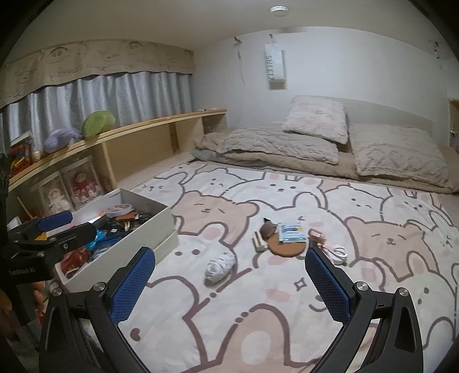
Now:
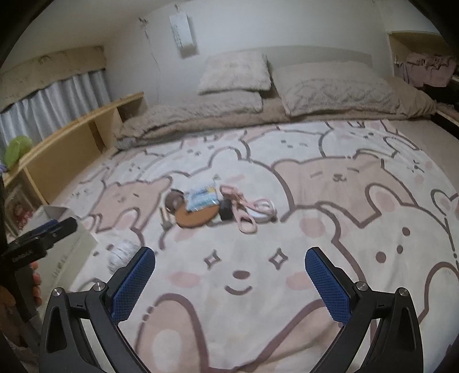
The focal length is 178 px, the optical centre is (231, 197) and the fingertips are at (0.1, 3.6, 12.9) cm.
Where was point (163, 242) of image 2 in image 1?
[256, 262]
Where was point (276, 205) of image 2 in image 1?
[347, 253]
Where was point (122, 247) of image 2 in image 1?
[224, 258]
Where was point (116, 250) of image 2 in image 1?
[218, 259]
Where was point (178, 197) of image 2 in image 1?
[273, 228]
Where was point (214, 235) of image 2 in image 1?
[302, 266]
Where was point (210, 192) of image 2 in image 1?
[299, 231]
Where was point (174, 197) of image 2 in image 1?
[271, 227]
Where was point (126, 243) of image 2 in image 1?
[227, 255]
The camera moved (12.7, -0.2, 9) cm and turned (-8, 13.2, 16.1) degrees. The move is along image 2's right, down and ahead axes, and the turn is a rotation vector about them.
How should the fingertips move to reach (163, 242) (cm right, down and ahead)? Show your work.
Match in image 1: (256, 262)
Lens distortion: too large to triangulate
Depth by eye ≈ 31.0 cm
Right of the camera ≈ -12.9 cm
Down from the camera ≈ 8.5 cm
Offset = (right, down, depth) − fingertips = (-12.9, 8.5, 31.0) − (0.1, 3.6, 12.9) = (-13.0, 4.9, 18.1) cm
Is that point where the fingertips would close? no
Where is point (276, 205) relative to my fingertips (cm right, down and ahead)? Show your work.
Match in image 1: (347, 253)
Lens distortion: too large to triangulate
Depth by eye ≈ 32.4 cm
Right of the camera ≈ 8.4 cm
Down from the camera ≈ 1.4 cm
Offset = (right, down, depth) − fingertips = (8.4, 1.4, 32.4) − (0.1, 3.6, 12.9) = (8.3, -2.2, 19.5) cm
Is that point where the fingertips would close? no
